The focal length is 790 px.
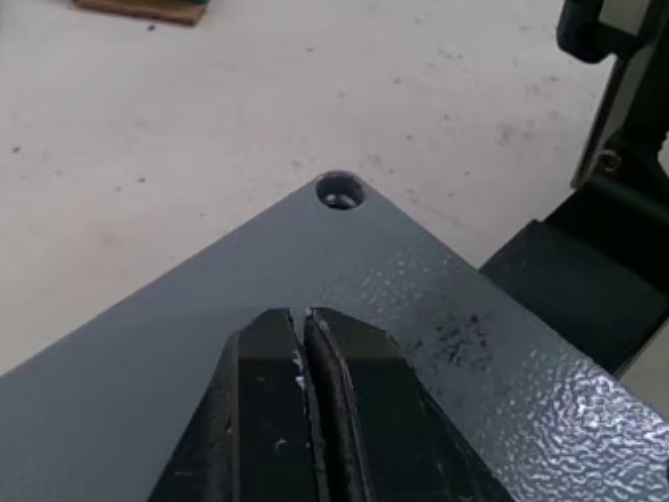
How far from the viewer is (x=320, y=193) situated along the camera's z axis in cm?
13.4

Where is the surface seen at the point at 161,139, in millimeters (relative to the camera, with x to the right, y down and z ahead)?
(-49, -32, 218)

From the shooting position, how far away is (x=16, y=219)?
18.8 cm

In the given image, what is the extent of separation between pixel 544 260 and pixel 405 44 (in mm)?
150

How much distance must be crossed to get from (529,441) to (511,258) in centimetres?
4.6

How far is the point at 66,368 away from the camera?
101mm

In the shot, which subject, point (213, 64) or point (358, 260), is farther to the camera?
point (213, 64)

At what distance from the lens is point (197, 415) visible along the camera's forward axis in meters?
0.085

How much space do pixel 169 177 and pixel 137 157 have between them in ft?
0.038

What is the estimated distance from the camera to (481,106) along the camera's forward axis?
0.257 meters

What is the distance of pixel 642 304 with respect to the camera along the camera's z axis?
5.51 inches

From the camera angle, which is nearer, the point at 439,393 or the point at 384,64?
the point at 439,393

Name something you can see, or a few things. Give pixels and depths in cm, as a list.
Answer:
- grey lid (441, 374): 11.0 cm

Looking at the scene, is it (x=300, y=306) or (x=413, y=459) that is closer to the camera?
(x=413, y=459)

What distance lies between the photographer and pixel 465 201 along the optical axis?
0.224 meters

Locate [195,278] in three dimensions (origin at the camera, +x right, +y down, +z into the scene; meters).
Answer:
(-0.021, 0.004, 0.116)

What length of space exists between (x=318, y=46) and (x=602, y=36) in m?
0.127

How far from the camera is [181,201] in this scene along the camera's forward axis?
203 millimetres
